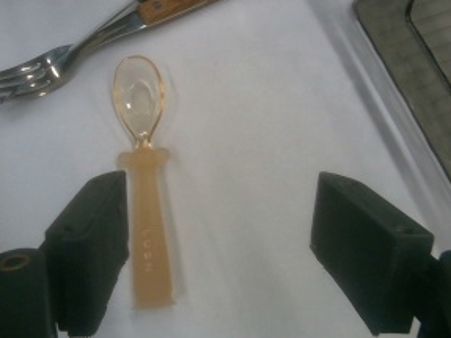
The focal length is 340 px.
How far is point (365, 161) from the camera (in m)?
0.192
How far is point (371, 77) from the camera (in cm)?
20.5
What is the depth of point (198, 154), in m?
0.189
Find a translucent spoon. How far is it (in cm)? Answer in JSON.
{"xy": [137, 91], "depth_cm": 19.7}
